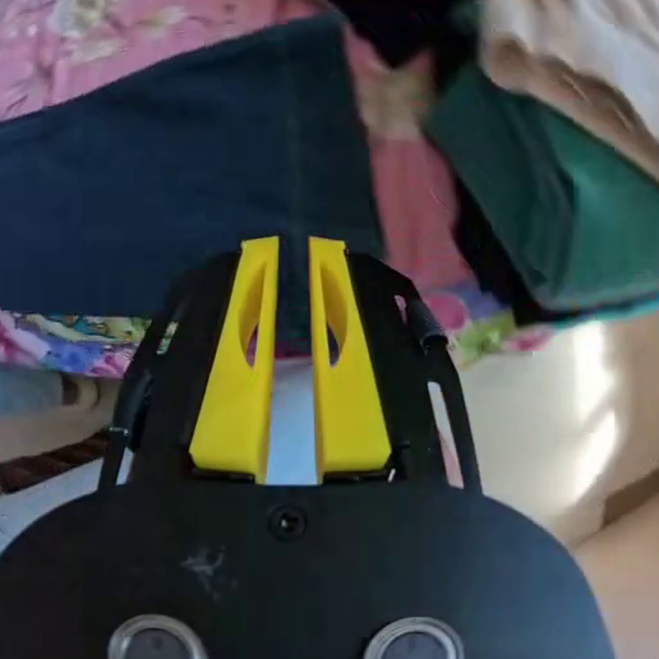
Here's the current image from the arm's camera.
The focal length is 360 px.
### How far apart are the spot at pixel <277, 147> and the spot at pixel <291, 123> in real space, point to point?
2.7 cm.

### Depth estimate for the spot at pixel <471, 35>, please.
22.8 cm.

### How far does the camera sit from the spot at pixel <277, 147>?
28.0 cm.

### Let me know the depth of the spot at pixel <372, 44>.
29.3 cm.

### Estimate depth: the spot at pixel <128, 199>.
27.3 cm.

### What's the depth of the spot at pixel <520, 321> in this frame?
31.5 cm.

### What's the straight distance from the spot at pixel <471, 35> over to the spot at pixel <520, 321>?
26.3 cm.

